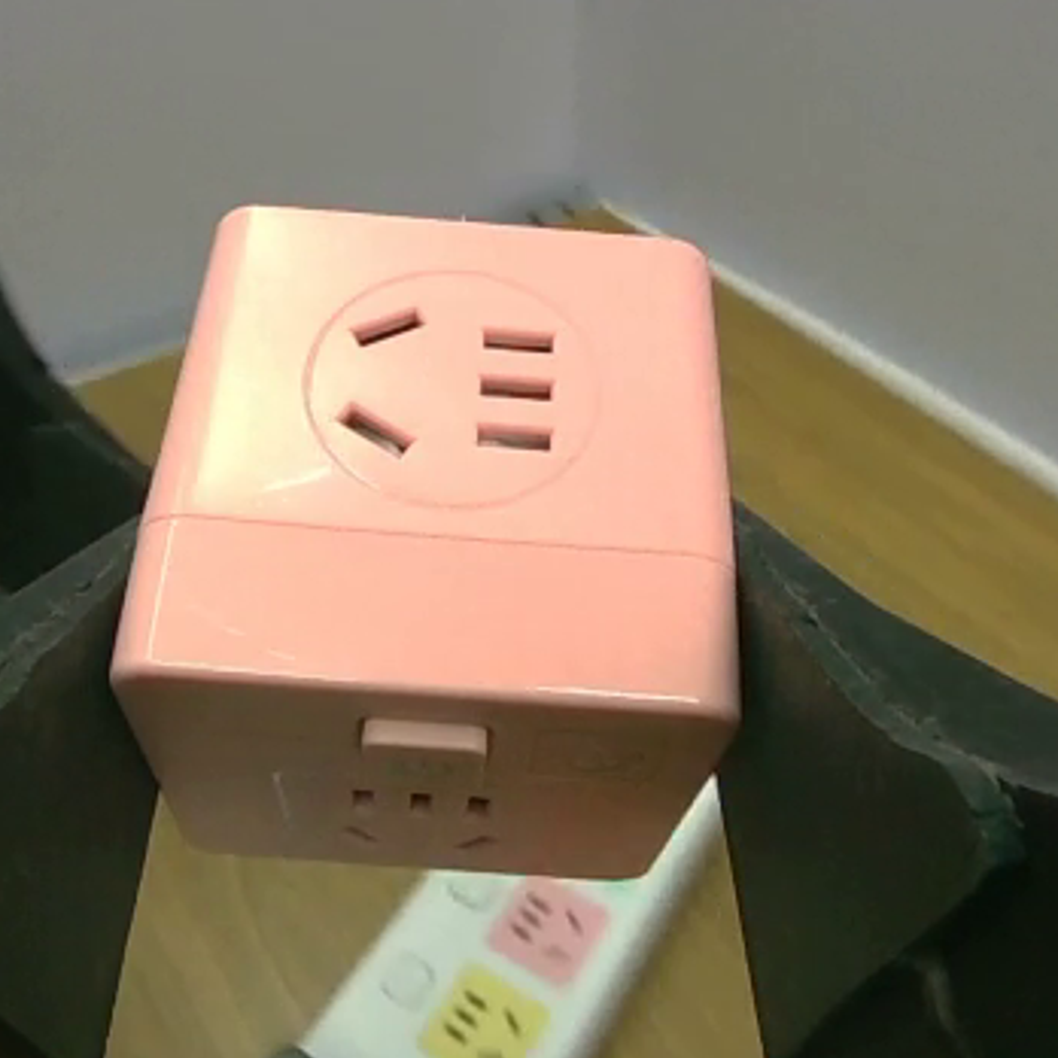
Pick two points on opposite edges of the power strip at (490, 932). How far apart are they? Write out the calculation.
Real size ≈ 8.3 cm
Edges: (421, 884), (613, 1018)
Apparent size = √((613 − 421)² + (1018 − 884)²) = 234 px
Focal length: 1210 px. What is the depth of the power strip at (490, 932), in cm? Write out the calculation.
Depth = focal length × real size ÷ apparent size = 1210 × 8.3 ÷ 234 = 42.9 cm
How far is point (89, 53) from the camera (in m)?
0.717
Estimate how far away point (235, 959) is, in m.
0.455
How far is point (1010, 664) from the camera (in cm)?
57.2
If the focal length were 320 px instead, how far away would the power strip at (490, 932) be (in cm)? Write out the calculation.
Depth = focal length × real size ÷ apparent size = 320 × 8.3 ÷ 234 = 11.4 cm
